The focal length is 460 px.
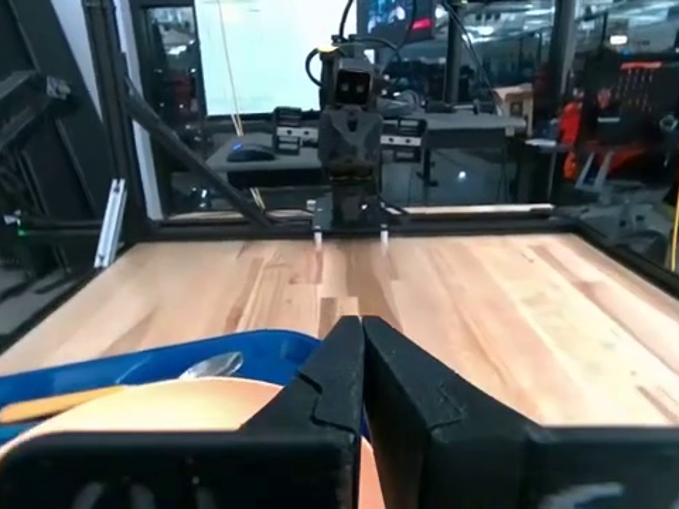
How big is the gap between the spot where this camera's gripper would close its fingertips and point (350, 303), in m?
0.438

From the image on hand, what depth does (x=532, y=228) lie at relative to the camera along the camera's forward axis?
0.782 metres

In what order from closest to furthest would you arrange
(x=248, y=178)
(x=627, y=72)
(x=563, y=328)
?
(x=563, y=328), (x=248, y=178), (x=627, y=72)

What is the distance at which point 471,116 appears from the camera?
4.663 ft

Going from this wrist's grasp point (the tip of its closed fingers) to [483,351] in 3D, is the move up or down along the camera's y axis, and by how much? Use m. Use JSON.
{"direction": "down", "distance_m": 0.074}

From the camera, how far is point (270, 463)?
0.034 meters

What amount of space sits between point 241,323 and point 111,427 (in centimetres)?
20.7

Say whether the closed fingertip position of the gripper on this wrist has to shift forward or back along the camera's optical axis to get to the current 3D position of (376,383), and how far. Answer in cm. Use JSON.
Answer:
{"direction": "back", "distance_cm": 2.4}

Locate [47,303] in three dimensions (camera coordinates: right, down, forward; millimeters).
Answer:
(-367, 61, 556)

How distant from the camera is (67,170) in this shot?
2.706 metres

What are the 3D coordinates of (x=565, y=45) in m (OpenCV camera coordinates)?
(1.489, -1.380, 3.085)

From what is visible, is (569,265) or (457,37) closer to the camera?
(569,265)

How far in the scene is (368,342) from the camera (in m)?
0.089

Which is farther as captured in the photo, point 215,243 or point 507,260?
point 215,243

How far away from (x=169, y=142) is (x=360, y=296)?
1.324 feet

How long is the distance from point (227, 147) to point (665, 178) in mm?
2822

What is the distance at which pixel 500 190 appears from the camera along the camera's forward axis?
3.376 metres

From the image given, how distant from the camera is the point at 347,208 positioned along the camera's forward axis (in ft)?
2.481

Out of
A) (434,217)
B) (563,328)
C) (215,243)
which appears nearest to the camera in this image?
(563,328)

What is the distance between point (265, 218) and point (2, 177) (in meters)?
0.425

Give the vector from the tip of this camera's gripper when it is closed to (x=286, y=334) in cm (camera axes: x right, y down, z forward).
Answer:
(-5.5, 5.5, 31.5)

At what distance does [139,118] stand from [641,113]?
2.602 metres

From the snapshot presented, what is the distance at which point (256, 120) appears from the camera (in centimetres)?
296.6

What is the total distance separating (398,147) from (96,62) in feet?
1.536

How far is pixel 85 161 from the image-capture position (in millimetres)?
2747

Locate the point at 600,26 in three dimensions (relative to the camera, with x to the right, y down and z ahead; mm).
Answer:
(1712, -1502, 3072)

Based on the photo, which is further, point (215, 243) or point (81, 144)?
point (81, 144)
